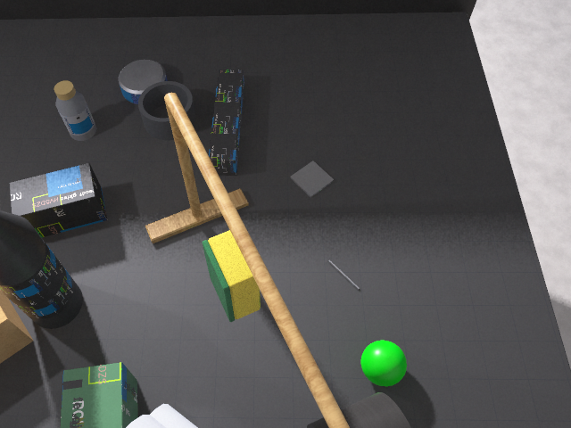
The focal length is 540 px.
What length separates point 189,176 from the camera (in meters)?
0.728

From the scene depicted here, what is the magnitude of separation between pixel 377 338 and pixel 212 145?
1.262ft

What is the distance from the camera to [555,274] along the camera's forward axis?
1.746 meters

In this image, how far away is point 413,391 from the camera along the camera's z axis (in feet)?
2.319

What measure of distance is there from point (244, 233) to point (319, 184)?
0.376m

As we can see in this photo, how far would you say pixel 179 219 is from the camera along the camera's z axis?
81.7cm

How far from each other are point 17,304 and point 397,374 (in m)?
0.483

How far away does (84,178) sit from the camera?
0.783 m

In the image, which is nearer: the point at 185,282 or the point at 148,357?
the point at 148,357

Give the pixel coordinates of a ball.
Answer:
(384, 363)

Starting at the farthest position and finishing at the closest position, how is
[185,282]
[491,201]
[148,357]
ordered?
[491,201] > [185,282] > [148,357]

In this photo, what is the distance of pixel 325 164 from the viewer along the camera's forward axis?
89.2 cm

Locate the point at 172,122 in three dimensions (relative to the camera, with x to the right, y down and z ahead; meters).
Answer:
(-0.134, -0.109, 0.631)

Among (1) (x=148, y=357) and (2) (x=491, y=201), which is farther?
(2) (x=491, y=201)

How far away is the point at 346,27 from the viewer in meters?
1.065

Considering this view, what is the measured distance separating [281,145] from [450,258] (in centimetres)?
32.3

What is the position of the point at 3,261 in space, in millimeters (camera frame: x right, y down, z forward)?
(-309, 52, 570)

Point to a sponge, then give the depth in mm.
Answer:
(231, 276), 512 mm

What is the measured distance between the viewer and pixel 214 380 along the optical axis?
0.706m
